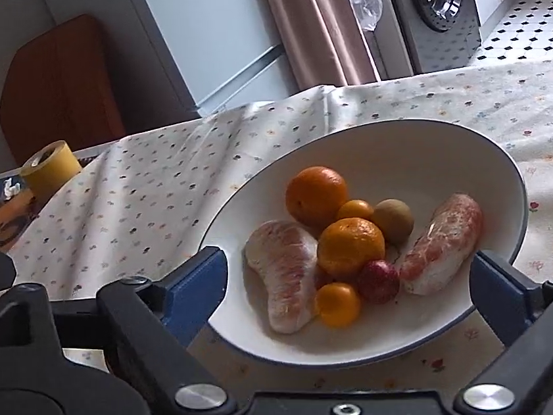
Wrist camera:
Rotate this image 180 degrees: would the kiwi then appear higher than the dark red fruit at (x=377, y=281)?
No.
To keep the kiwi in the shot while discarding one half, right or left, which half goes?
Left.
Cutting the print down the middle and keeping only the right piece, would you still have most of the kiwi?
Yes.
